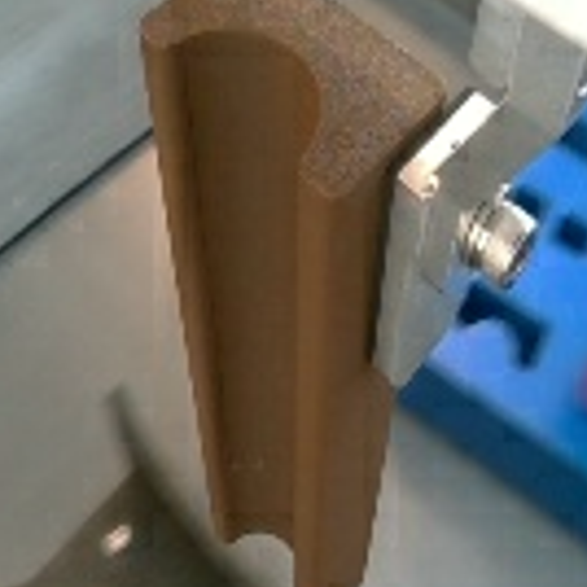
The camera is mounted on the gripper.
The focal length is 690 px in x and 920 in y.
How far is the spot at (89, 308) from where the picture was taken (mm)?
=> 459mm from the camera.
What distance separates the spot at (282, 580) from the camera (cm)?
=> Approximately 37.9cm.
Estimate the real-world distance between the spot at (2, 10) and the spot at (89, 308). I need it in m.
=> Just about 0.169m.
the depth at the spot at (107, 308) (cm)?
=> The depth is 46.0cm.
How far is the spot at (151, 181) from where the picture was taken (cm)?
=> The camera is 51.3cm from the spot at (151, 181).
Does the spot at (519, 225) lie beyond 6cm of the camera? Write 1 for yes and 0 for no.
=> 1
